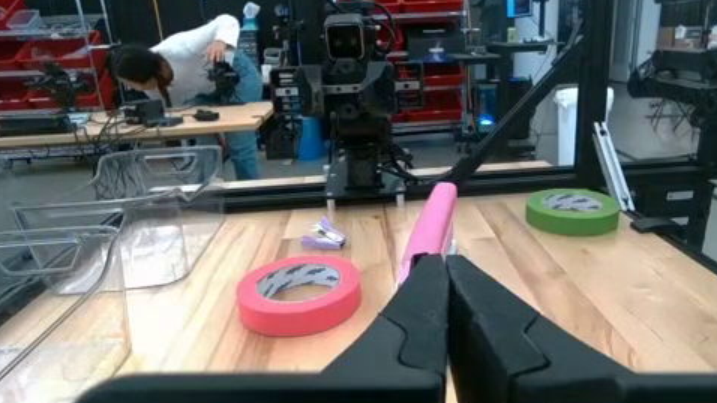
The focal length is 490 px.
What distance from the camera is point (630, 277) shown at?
48.4 centimetres

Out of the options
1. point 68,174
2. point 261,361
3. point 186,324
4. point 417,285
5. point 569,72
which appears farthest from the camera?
point 68,174

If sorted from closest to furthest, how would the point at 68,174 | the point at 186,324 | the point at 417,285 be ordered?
the point at 417,285 < the point at 186,324 < the point at 68,174

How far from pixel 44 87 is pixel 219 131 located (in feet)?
3.888

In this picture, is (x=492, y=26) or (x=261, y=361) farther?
(x=492, y=26)

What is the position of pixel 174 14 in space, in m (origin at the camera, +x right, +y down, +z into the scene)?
(-1.776, -1.829, 4.873)

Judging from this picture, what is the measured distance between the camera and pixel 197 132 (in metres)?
1.999

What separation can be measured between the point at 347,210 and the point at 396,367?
68.5 centimetres

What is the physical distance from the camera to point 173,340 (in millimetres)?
453

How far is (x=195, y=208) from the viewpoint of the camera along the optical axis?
2.370 feet

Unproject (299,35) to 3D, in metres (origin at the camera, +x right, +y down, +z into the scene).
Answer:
(-0.556, -1.599, 4.712)

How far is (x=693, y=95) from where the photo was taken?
2.502 feet

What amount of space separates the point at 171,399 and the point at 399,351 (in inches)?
1.37

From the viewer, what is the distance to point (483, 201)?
74.1 centimetres

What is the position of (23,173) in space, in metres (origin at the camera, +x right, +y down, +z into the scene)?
(-2.471, -0.212, 3.813)

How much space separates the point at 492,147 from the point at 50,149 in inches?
82.67

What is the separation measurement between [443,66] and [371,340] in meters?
4.673

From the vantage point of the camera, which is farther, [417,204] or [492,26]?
[492,26]

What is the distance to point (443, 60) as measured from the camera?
13.923 feet

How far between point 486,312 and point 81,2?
5657 mm

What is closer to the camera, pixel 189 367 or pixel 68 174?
pixel 189 367

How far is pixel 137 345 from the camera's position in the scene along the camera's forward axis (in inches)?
17.75

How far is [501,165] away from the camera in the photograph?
86.8 cm
